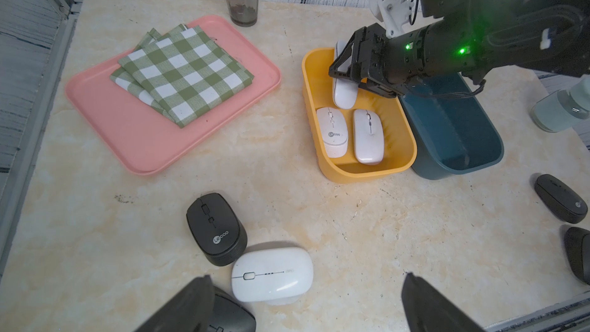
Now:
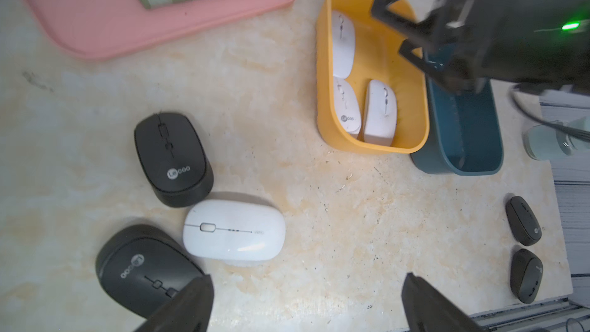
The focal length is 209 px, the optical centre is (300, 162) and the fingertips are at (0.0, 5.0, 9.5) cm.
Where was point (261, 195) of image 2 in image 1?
[287, 239]
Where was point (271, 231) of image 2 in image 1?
[300, 267]
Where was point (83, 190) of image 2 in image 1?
[158, 268]
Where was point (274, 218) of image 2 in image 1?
[301, 256]
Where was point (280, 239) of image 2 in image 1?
[310, 273]
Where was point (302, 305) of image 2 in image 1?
[344, 331]
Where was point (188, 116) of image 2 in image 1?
[220, 193]
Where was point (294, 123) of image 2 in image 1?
[301, 173]
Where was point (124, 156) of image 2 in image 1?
[182, 236]
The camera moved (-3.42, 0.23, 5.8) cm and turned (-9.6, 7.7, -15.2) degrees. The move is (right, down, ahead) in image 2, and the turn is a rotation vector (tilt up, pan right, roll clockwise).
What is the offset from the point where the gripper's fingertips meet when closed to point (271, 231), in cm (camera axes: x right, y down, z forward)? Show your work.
Match in image 1: (300, 267)
Lens distortion: small, but non-square pixels can throw off triangulation
Estimated depth ≈ 23.6 cm
Right of the camera ≈ -3.3 cm
Down from the camera ≈ 7.2 cm
Offset = (right, down, depth) − fingertips = (-3.3, 7.2, 23.6) − (0.0, 5.0, 9.5) = (-3.3, 2.2, 14.1) cm
Between the fingers? no
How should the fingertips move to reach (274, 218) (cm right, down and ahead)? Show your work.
Match in image 1: (301, 256)
Lens distortion: small
Corrected for the turn = (301, 256) rotated by (9.6, -7.7, 15.2) degrees = (255, 211)
Disparity in x = 255 − 274 = -19 px
Pixels from centre = 255 − 300 = -45 px
Depth = (focal length × move right − pixels from centre × move ahead) / disparity = (209 × (-3.42) − (-45) × 5.8) / (-19) = (-714.78 − (-261)) / (-19) = -453.78 / (-19) = 23.9 cm
Right of the camera ≈ -2.9 cm
Down from the camera ≈ 6.0 cm
Offset = (right, down, depth) − fingertips = (-2.9, 6.0, 23.9) − (0.0, 5.0, 9.5) = (-2.9, 1.0, 14.4) cm
Between the fingers? no
